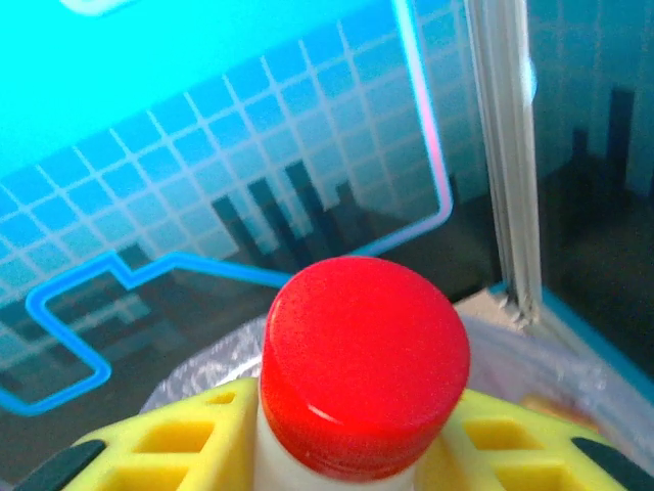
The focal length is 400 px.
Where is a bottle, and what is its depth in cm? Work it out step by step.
Position in the image: (366, 360)
Edge pixels: (262, 371), (465, 383)
Size in the image = √((465 − 262)² + (383 − 371)²) = 203 px
Actual size ≈ 3.0 cm
Distance = focal length × actual size / size in the image = 400 × 3.0 / 203 = 5.9 cm
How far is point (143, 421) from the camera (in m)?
0.069
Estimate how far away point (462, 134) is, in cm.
44.1
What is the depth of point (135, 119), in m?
0.358
